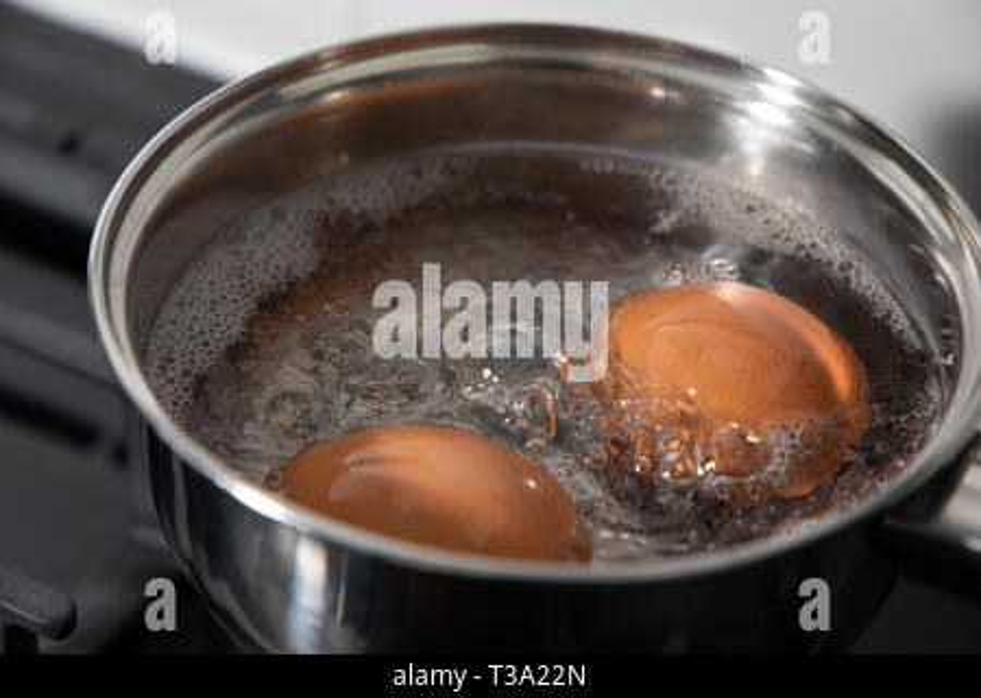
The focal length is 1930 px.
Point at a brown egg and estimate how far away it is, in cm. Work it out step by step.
Pixel: (439, 491)
Endpoints: (286, 463), (585, 528)
Apparent span = sqrt((585 - 286)**2 + (528 - 463)**2) = 306 px
True span ~ 5.4 cm
Distance from the camera = focal length * true span / apparent span = 1930 * 5.4 / 306 = 34.1 cm
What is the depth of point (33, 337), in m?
0.415
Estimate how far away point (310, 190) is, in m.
0.417
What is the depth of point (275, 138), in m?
0.403
